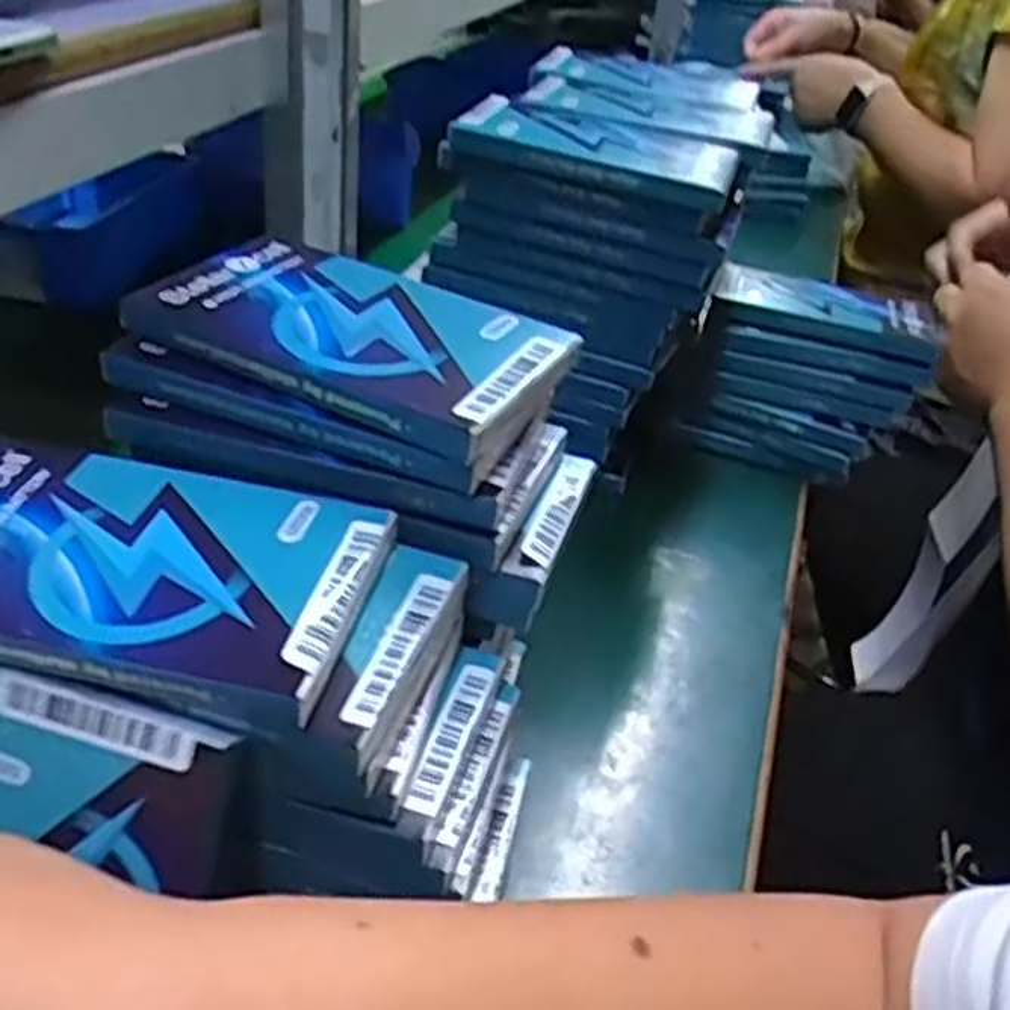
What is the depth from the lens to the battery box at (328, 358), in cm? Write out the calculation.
Edges: (160, 280), (536, 404)
True span across the view ≈ 13.3 cm
Apparent span = √((536 - 160)² + (404 - 280)²) = 396 px
Focal length ≈ 1040 px
Depth = focal length · true span / apparent span = 1040 · 13.3 / 396 = 34.9 cm
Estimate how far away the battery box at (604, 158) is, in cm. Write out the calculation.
Edges: (449, 125), (734, 180)
True span across the view ≈ 14.2 cm
Apparent span = √((734 - 449)² + (180 - 125)²) = 290 px
Depth = focal length · true span / apparent span = 1040 · 14.2 / 290 = 50.9 cm
